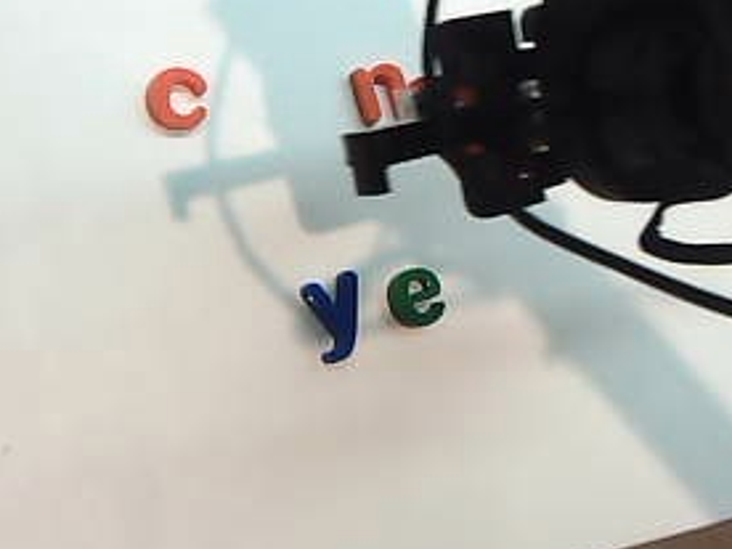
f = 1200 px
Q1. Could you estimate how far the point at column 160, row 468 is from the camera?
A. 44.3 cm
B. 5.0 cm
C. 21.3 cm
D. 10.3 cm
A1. A

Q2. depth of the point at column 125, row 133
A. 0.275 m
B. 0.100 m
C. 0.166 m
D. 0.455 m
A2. D

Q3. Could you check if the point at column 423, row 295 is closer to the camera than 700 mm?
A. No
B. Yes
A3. B

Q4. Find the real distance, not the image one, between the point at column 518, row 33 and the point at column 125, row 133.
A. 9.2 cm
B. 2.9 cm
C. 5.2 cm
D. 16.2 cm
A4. D

